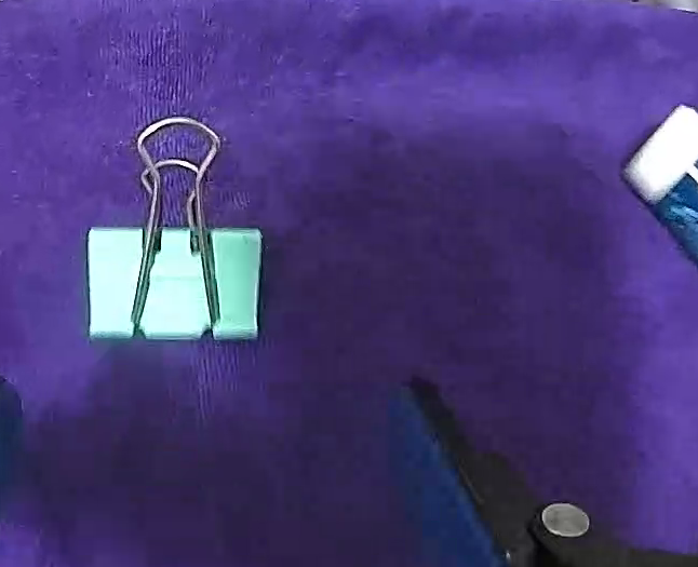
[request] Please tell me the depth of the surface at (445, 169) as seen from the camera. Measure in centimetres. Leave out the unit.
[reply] 20.6
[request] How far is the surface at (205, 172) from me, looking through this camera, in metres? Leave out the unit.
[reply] 0.183
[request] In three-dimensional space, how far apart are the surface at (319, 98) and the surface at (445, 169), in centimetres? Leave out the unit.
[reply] 4.5
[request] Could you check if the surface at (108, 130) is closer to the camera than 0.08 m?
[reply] No
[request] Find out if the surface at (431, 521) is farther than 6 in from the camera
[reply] No
